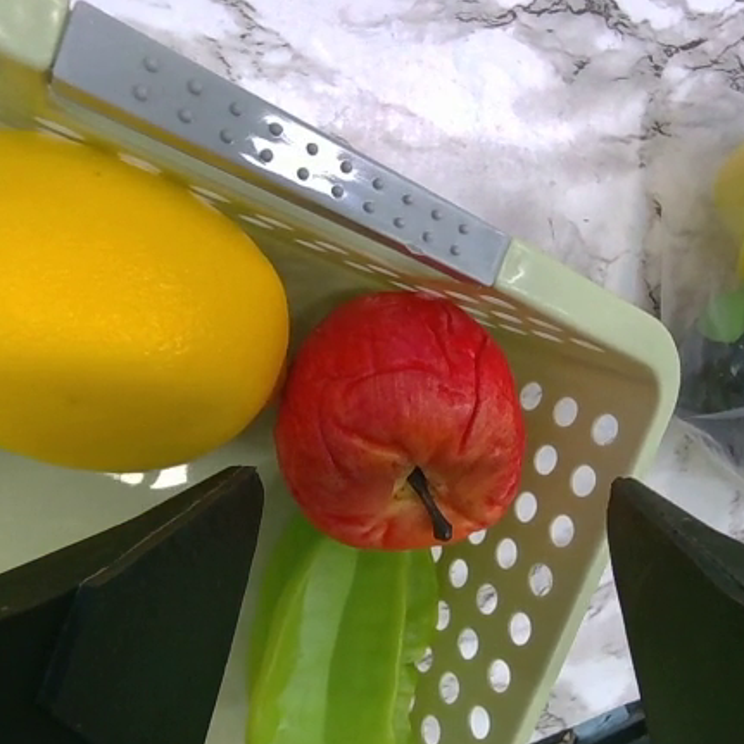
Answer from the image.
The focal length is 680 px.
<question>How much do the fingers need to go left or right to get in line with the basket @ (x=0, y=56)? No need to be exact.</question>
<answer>Left: 0.05 metres.</answer>
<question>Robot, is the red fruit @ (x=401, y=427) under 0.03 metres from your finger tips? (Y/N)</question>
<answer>Y.</answer>
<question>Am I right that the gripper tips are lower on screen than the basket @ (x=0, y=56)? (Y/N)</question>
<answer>Y.</answer>
